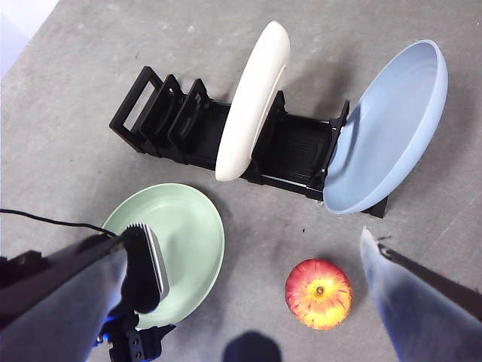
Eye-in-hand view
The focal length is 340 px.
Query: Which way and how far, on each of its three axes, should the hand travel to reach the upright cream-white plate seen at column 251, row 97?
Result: right by 5mm, up by 29mm, forward by 212mm
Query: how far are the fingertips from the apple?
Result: 245mm
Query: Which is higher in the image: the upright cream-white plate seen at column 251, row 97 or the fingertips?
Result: the upright cream-white plate seen at column 251, row 97
